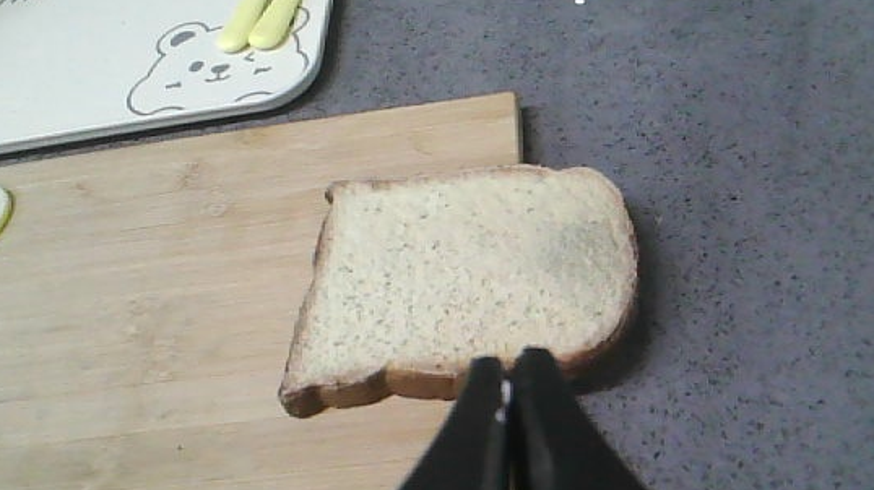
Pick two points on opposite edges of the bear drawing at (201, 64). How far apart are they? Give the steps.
Real span ~ 10.5 cm
Edges: (146, 71), (302, 53)
Apparent span = sqrt((302 - 146)**2 + (71 - 53)**2) = 157 px
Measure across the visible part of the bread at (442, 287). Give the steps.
Real span ~ 13.5 cm
Edges: (305, 301), (636, 269)
Apparent span = sqrt((636 - 305)**2 + (301 - 269)**2) = 333 px
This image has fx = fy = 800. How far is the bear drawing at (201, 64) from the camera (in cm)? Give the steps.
Depth = focal length * real span / apparent span = 800 * 10.5 / 157 = 53.5 cm
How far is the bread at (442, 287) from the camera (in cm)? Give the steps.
Depth = focal length * real span / apparent span = 800 * 13.5 / 333 = 32.4 cm
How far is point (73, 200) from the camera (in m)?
0.424
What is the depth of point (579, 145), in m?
0.410
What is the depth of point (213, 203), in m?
0.404
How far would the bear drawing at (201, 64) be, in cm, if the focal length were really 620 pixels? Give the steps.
Depth = focal length * real span / apparent span = 620 * 10.5 / 157 = 41.5 cm
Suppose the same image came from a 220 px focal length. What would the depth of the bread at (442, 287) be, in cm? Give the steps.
Depth = focal length * real span / apparent span = 220 * 13.5 / 333 = 8.9 cm
